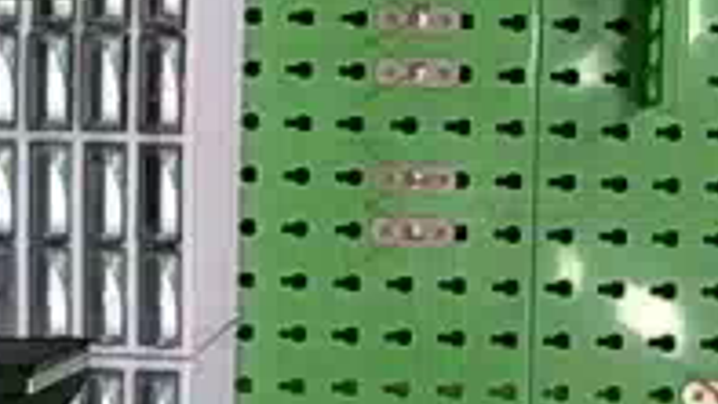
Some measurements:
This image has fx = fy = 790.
I want the one farther from the camera, the spot at pixel column 384, row 132 or the spot at pixel column 143, row 333.
the spot at pixel column 384, row 132

Find which of the spot at pixel column 497, row 121 and the spot at pixel column 151, row 165 lies farther from the camera.
the spot at pixel column 497, row 121

Is the spot at pixel column 249, row 303 less than 40 in away from where the picture was taken?
yep

Could you estimate how far the spot at pixel column 672, row 118 is from the camera, in inches?
28.2 in

Estimate the camera's range to the spot at pixel column 450, row 303. Use inches.
29.4 in

